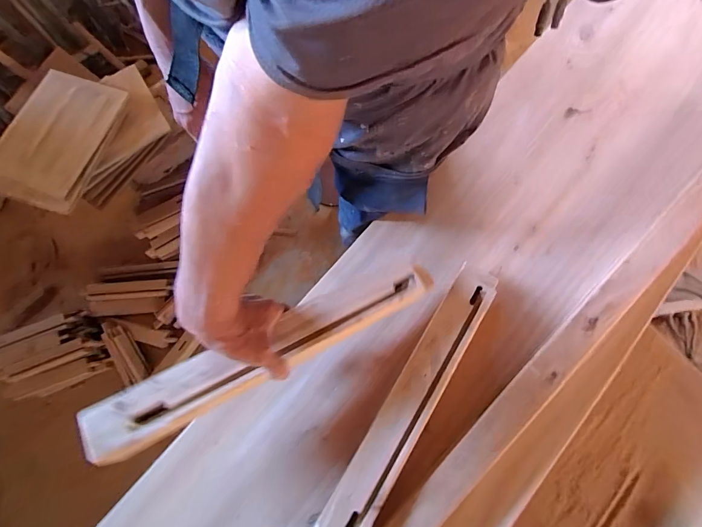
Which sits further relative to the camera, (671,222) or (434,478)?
(671,222)

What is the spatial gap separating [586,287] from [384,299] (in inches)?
12.63

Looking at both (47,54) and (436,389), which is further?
(47,54)

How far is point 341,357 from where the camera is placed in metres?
0.568

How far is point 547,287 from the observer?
579mm

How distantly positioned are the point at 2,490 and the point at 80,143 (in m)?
1.139

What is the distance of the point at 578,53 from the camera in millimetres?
713

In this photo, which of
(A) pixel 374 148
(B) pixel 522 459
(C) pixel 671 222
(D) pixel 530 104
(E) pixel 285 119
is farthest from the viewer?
(D) pixel 530 104

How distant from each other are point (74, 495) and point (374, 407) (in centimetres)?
149.7

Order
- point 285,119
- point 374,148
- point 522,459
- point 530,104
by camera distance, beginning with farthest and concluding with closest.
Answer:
1. point 530,104
2. point 522,459
3. point 374,148
4. point 285,119

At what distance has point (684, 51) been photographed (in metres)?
0.710

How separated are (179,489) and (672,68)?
3.608 feet

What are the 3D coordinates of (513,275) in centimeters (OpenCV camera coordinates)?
(26.1, 2.0, 59.7)

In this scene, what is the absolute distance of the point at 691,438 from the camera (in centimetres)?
61.3

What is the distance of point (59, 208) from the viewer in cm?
91.7

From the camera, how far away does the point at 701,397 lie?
626mm

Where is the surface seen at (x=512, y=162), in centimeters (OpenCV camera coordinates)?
(28.8, -18.1, 66.4)

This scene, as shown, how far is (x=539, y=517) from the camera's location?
24.23 inches

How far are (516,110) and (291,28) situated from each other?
64.8cm

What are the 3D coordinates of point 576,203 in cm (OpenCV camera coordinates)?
(37.9, -10.0, 62.5)

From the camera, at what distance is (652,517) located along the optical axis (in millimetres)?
589

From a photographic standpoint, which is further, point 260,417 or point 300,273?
point 300,273

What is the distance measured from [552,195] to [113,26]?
1.752 metres
